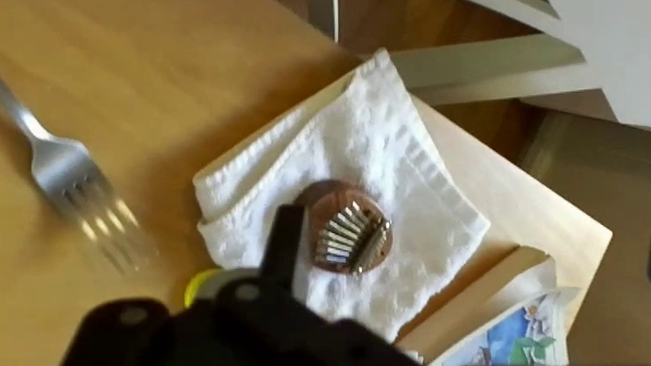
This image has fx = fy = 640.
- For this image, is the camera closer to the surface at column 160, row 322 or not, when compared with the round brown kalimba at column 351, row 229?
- Yes.
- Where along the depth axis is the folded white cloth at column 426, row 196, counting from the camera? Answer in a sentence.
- It's 0.415 m away.
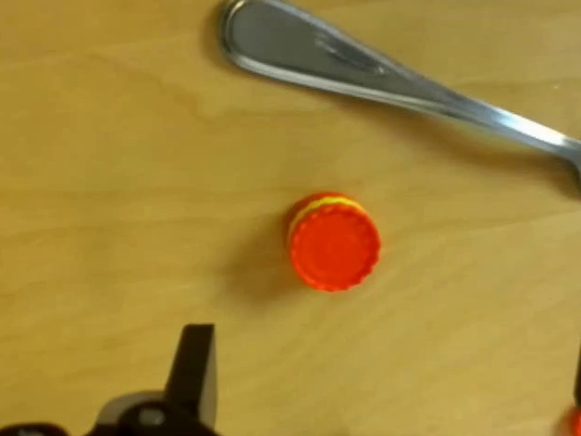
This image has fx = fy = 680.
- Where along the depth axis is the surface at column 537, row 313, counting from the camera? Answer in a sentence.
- It's 0.274 m away.
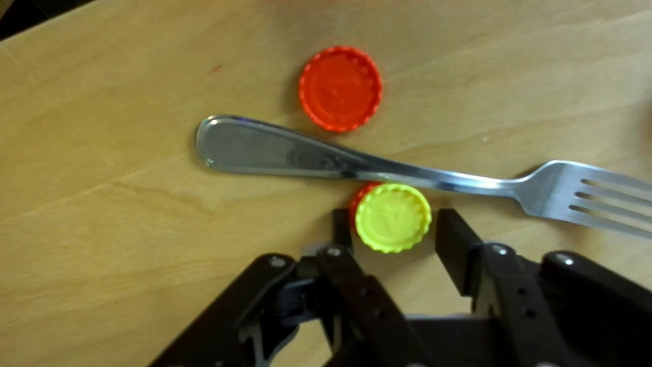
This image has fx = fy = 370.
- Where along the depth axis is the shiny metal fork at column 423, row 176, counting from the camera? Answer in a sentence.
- It's 0.154 m away.
